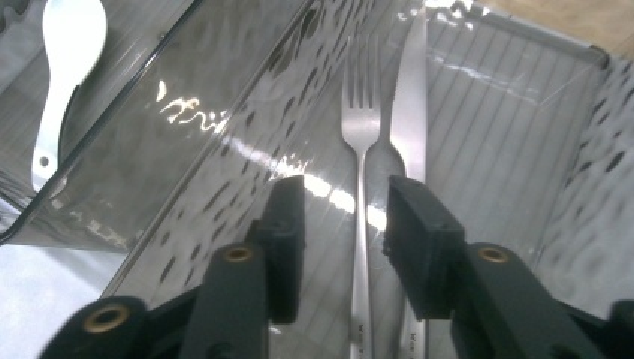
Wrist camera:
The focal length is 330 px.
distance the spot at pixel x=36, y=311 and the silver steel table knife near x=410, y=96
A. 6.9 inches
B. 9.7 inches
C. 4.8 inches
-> B.
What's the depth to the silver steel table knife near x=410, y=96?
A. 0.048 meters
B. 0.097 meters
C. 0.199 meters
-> C.
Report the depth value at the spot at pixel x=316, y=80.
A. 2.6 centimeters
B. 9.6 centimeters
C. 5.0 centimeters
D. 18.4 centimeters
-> D.
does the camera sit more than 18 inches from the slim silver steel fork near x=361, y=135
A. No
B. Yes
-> A.
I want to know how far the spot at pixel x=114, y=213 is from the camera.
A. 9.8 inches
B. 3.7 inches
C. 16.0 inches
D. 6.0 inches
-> D.
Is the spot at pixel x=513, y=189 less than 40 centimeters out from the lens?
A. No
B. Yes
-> B.
